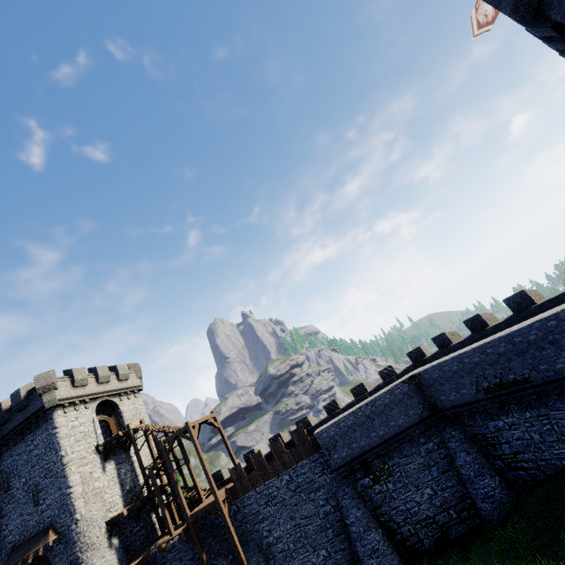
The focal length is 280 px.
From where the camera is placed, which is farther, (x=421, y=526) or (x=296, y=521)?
(x=296, y=521)

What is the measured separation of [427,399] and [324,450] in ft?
26.4

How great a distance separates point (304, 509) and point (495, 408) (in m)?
14.7

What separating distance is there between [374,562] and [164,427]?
19724mm

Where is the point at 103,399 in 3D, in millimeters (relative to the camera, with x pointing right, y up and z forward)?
(-18658, -12208, 29484)

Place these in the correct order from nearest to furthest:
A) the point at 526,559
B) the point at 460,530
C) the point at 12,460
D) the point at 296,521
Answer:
the point at 526,559 < the point at 460,530 < the point at 296,521 < the point at 12,460

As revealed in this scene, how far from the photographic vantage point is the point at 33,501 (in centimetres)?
2352

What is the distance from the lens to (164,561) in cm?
2150

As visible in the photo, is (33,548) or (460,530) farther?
(33,548)

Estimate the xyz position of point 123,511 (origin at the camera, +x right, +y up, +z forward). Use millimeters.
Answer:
(-12656, -18195, 22438)

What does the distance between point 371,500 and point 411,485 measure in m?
2.90

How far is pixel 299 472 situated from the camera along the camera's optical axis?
2091 cm

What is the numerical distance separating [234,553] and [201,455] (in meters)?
7.30

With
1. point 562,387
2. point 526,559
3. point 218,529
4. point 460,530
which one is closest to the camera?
point 526,559

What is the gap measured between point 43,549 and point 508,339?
36263mm

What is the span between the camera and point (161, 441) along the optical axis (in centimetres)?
2364

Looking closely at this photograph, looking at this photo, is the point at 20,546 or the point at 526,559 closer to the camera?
the point at 526,559

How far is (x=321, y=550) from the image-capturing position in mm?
19469

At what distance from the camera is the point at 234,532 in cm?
2053

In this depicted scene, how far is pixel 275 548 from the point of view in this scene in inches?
803

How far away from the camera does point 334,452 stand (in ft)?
65.7

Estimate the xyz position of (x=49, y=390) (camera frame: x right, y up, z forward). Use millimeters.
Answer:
(-20740, -9642, 25188)

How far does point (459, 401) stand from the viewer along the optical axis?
17.1 m
